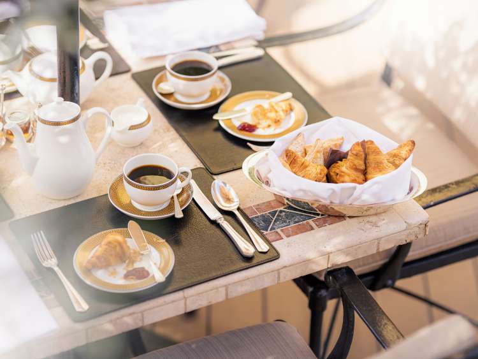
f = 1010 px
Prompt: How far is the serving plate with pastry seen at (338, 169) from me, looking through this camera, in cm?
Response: 173.0

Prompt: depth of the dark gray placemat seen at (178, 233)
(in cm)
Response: 168.0

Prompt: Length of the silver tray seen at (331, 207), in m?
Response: 0.300

